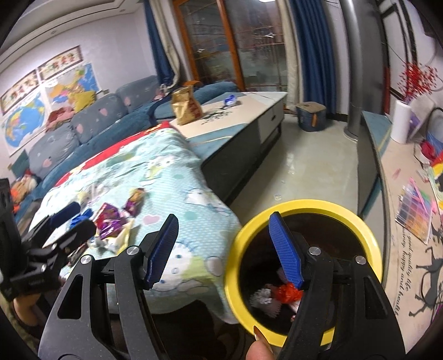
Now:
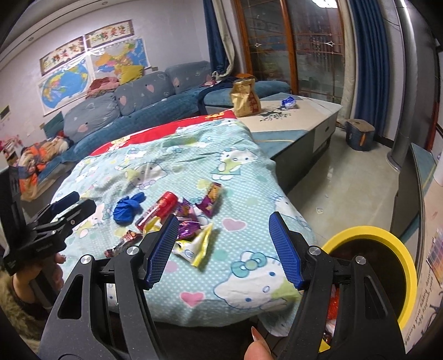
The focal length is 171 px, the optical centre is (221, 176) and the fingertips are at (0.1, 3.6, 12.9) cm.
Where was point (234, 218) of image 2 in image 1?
[151, 214]
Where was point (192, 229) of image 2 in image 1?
[116, 227]
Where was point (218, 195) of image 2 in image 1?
[139, 198]
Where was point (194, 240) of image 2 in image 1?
[118, 235]
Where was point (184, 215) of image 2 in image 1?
[110, 217]
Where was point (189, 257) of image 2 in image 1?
[114, 249]
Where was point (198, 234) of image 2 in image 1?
[121, 230]
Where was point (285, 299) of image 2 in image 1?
[198, 280]
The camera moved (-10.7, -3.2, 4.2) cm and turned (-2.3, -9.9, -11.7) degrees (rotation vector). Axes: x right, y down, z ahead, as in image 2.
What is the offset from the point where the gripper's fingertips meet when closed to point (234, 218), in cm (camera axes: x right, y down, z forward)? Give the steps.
Match in image 1: (151, 214)
Lens distortion: too large to triangulate
Depth by eye ≈ 27.1 cm
Right of the camera ≈ 2.0 cm
Down from the camera ≈ 6.9 cm
Offset = (right, down, depth) − fingertips = (2.0, 6.9, 27.1) − (0.1, 3.6, 12.9) = (1.9, 3.3, 14.2) cm
Between the fingers? no
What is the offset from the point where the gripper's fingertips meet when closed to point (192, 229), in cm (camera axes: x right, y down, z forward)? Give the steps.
Match in image 1: (116, 227)
Lens distortion: too large to triangulate
Depth by eye ≈ 23.0 cm
Right of the camera ≈ -4.1 cm
Down from the camera ≈ 7.5 cm
Offset = (right, down, depth) − fingertips = (-4.1, 7.5, 23.0) − (0.1, 3.6, 12.9) = (-4.2, 3.9, 10.1) cm
Between the fingers? no
